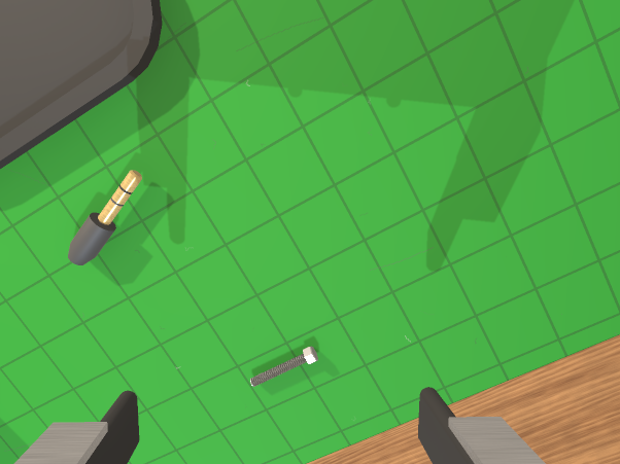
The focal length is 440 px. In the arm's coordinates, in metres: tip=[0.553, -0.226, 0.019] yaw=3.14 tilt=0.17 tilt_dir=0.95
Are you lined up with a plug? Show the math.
Plug: pixel (101, 223)
Spot straight below the gripper: (291, 337)
Gap right in the picture: about -0.089 m
Gap up in the picture: about 0.061 m
Picture right, in the arm's axes = (cos(yaw), sin(yaw)) = (cos(3.14), sin(3.14)) = (-1.000, 0.002)
Picture up, in the arm's axes = (-sin(yaw), cos(yaw)) = (-0.002, -1.000)
Move = gap right * picture right + gap up * picture up = -0.089 * (-1.000, 0.002) + 0.061 * (-0.002, -1.000) = (0.089, -0.061) m
Goal = tip + move = (0.553, -0.226) + (0.089, -0.061) = (0.642, -0.287) m
Length of the move = sqrt(0.089^2 + (-0.061)^2) = 0.108 m
Lined up (within 0.02 m)? 0.108 >= 0.02, so no
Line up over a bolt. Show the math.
Bolt: pixel (285, 366)
Spot straight below the gripper: (291, 337)
Gap right in the picture: about -0.002 m
Gap up in the picture: about -0.014 m
Picture right, in the arm's axes = (cos(yaw), sin(yaw)) = (cos(3.14), sin(3.14)) = (-1.000, 0.002)
Picture up, in the arm's axes = (-sin(yaw), cos(yaw)) = (-0.002, -1.000)
Move = gap right * picture right + gap up * picture up = -0.002 * (-1.000, 0.002) + (-0.014) * (-0.002, -1.000) = (0.002, 0.014) m
Goal = tip + move = (0.553, -0.226) + (0.002, 0.014) = (0.555, -0.212) m
Length of the move = sqrt(0.002^2 + 0.014^2) = 0.014 m
Lined up before moving (within 0.02 m)? 0.014 < 0.02, so yes
